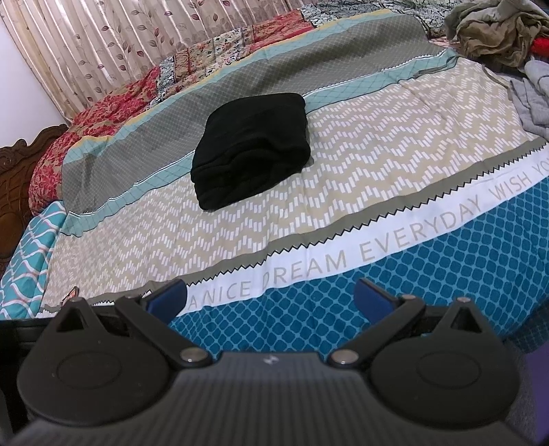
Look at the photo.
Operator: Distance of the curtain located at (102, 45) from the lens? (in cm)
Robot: about 96.6 centimetres
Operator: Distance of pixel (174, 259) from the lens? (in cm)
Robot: about 37.2 centimetres
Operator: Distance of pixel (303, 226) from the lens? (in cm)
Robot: about 29.3 centimetres
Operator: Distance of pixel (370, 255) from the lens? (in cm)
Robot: about 23.0 centimetres
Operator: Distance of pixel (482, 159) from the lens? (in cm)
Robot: about 21.5 centimetres
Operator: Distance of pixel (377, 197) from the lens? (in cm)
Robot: about 26.2 centimetres
